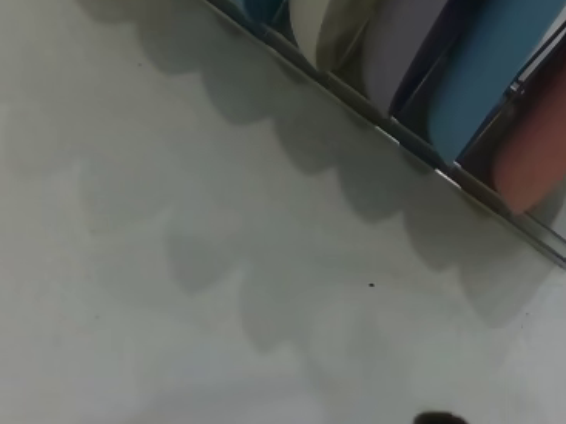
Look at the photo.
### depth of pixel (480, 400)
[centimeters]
40.6 cm

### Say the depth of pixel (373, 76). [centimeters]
41.0 cm

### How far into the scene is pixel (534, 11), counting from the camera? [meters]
0.339 m

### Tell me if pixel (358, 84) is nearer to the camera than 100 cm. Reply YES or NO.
YES

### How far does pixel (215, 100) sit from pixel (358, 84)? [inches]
2.9 in

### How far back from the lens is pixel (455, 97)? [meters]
0.386 m

